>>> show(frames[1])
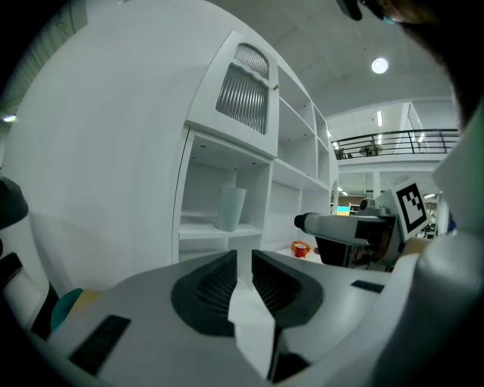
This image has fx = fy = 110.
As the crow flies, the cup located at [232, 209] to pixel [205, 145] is 18.7 centimeters.
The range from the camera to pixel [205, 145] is 28.9 centimeters.
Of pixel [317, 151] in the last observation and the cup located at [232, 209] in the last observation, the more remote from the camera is pixel [317, 151] in the last observation.
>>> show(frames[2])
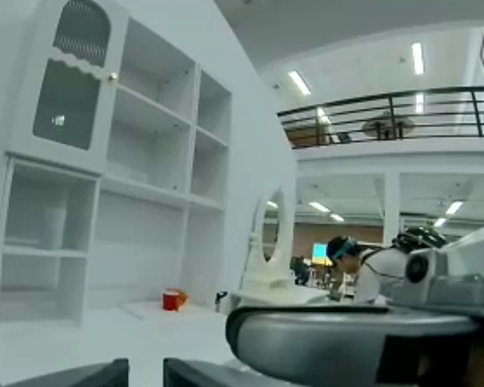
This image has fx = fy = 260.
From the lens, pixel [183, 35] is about 146.2 centimeters away.
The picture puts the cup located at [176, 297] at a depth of 106.2 centimeters.
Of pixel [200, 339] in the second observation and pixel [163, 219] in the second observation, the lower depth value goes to pixel [200, 339] in the second observation.
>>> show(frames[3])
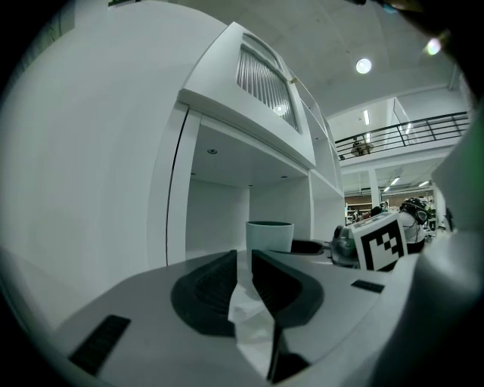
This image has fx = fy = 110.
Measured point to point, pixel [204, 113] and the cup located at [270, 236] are 17.3 centimeters apart.
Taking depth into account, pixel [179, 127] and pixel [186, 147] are 2.1 centimeters apart.
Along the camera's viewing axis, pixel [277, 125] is 16.0 centimeters out.
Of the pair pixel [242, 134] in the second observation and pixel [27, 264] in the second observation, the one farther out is pixel [242, 134] in the second observation.
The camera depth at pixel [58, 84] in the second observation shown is 59.1 centimeters.
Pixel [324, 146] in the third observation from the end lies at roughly 70.4 centimeters from the camera.
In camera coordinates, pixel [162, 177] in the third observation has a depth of 7.9 centimeters.
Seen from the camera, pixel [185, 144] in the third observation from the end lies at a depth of 22.6 centimeters.
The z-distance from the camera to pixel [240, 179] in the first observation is 52.0 centimeters.
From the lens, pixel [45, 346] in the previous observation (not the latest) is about 46.1 centimeters away.
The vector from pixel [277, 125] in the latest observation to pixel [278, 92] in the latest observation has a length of 12.6 centimeters.
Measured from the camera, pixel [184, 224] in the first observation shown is 30.5 centimeters away.
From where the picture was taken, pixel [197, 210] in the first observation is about 47.0 centimeters away.
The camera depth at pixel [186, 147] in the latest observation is 9.1 centimeters.
